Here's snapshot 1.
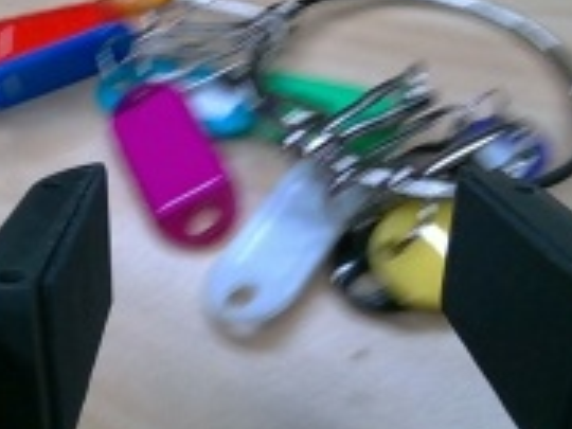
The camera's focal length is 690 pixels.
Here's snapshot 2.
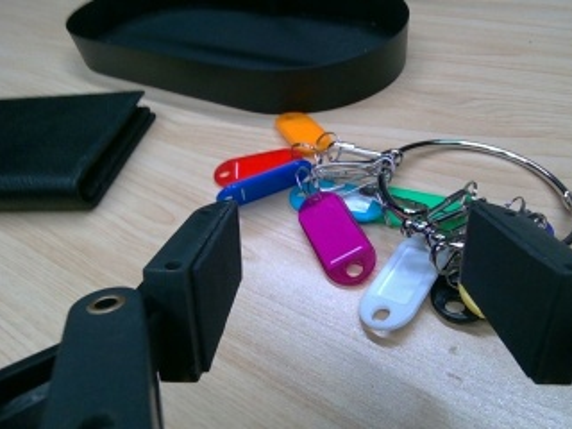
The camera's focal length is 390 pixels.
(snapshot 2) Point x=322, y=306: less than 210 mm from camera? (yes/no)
Yes.

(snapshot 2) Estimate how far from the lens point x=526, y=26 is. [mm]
287 mm.

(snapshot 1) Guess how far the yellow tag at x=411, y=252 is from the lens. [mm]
140 mm.

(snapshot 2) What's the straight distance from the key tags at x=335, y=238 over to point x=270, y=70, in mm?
116 mm.

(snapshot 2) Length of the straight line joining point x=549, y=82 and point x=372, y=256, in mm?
181 mm.

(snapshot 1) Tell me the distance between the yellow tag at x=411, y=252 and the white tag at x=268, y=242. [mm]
30 mm.

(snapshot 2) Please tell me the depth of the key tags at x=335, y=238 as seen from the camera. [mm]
158 mm.

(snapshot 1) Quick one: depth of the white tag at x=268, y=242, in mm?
148 mm.

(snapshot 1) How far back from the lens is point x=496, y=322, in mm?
90 mm.

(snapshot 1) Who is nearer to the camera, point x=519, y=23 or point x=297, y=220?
Point x=297, y=220.

